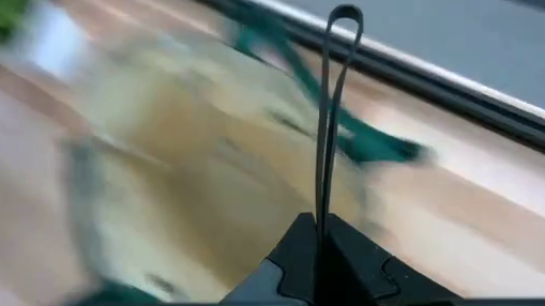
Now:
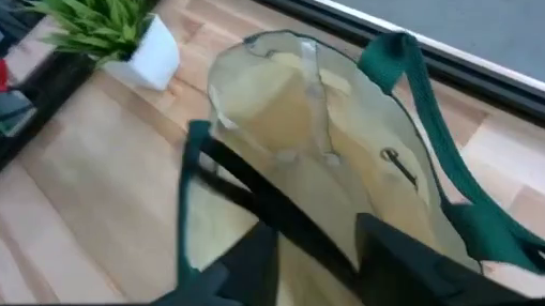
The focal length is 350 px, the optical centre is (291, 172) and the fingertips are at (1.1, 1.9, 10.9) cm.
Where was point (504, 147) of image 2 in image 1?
[402, 123]
